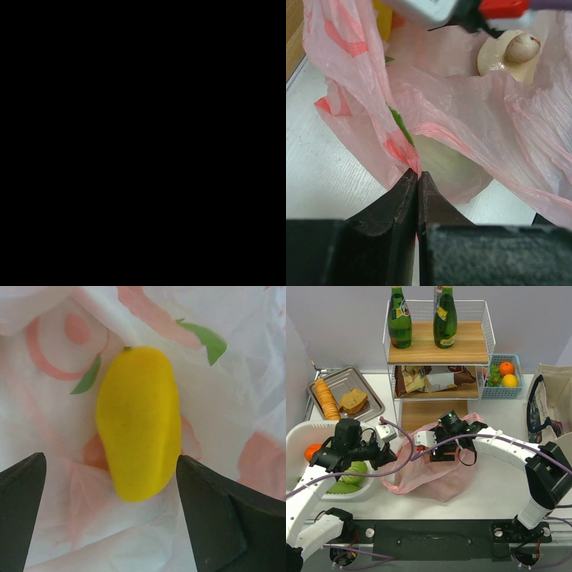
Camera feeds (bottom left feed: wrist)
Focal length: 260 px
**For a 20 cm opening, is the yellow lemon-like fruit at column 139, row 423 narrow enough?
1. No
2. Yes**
2.

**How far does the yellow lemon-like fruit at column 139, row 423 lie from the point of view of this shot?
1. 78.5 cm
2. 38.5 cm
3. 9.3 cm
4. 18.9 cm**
4.

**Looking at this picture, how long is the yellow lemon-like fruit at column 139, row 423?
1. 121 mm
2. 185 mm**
1.

